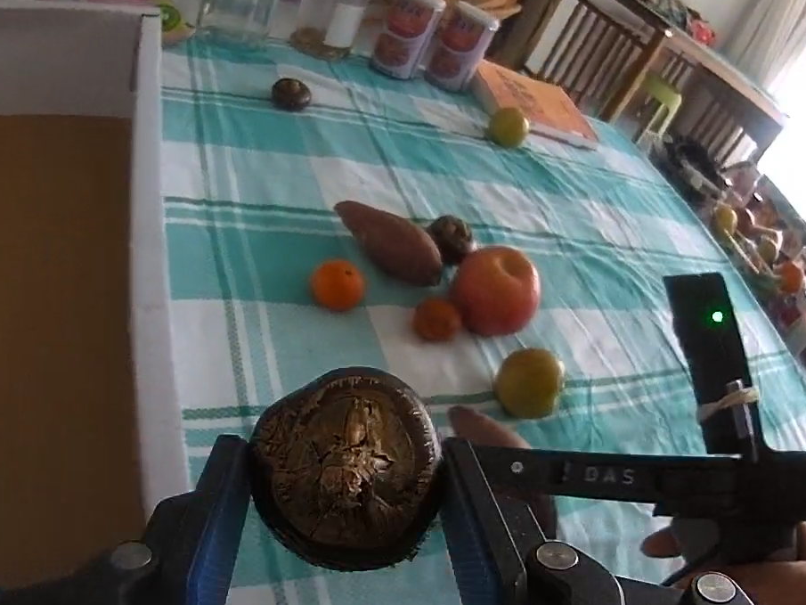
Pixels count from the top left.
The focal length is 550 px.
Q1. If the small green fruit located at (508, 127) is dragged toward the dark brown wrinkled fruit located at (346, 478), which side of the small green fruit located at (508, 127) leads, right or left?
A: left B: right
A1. A

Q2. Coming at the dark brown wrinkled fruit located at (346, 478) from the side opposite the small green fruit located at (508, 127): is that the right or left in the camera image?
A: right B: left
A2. B

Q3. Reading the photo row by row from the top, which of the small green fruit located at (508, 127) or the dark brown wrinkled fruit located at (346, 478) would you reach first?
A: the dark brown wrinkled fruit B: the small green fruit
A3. B

